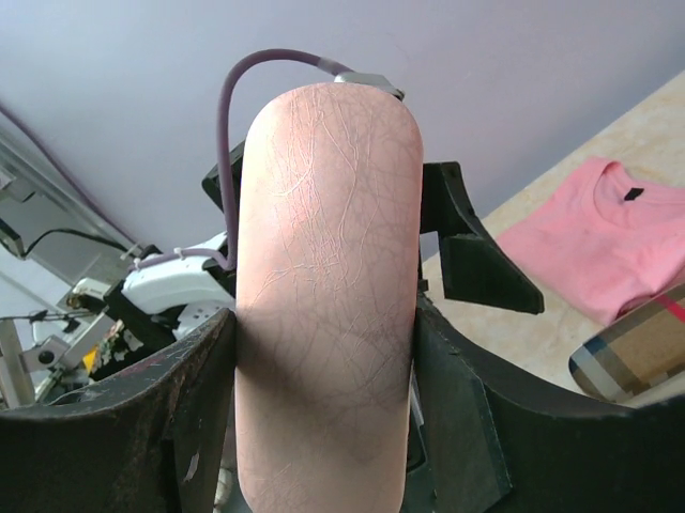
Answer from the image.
(1) Which sits further from the lens, the point at [60, 37] or the point at [260, 412]? Reply in plain English.
Solution: Of the point at [260, 412] and the point at [60, 37], the camera is farther from the point at [60, 37].
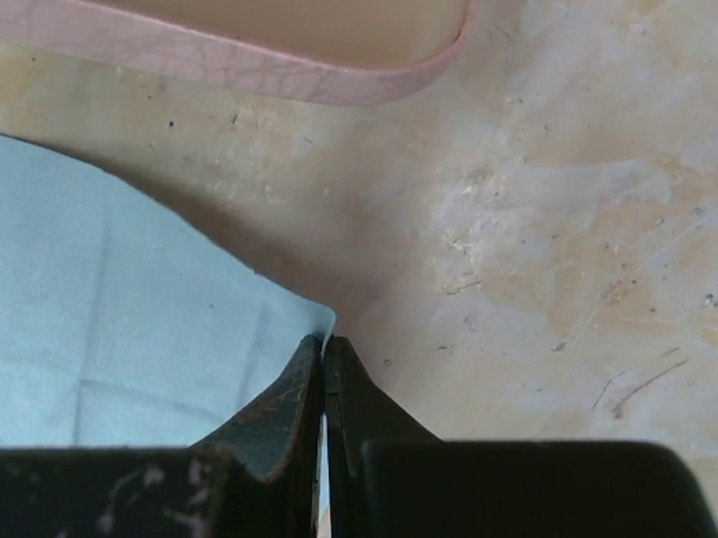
(2) Which sits further from the lens, the point at [630, 330] or the point at [354, 421]? Reply in plain English.
Solution: Of the point at [354, 421] and the point at [630, 330], the camera is farther from the point at [630, 330].
